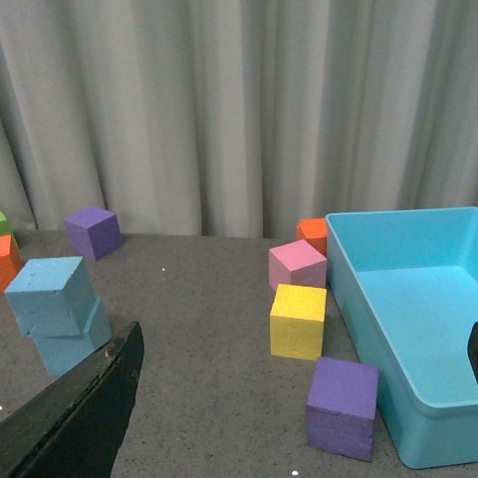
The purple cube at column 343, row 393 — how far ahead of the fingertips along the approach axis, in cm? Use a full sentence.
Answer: Moving straight along its axis, the tool tip reaches the level of the purple cube at column 343, row 393 after 15.4 centimeters.
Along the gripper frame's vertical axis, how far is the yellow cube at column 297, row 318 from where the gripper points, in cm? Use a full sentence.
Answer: For the arm to point straight at the yellow cube at column 297, row 318, its up/down shift in the gripper's own frame is 20.6 centimeters down.
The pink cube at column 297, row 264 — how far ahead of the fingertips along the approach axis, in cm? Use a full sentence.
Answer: Moving straight along its axis, the tool tip reaches the level of the pink cube at column 297, row 264 after 35.2 centimeters.
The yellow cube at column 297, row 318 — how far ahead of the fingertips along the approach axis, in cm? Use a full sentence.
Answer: Moving straight along its axis, the tool tip reaches the level of the yellow cube at column 297, row 318 after 24.6 centimeters.
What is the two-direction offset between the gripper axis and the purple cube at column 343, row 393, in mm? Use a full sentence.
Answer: To line the gripper up with the purple cube at column 343, row 393 in its own frame, it should move 58 millimeters right and 212 millimeters down.
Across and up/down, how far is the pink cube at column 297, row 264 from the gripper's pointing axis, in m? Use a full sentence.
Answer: Aligning the claw with the pink cube at column 297, row 264 in the gripper's own frame takes 0.032 meters right and 0.208 meters down.
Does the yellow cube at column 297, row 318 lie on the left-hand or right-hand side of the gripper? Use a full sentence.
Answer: For alignment with the yellow cube at column 297, row 318, the direction of travel is right.
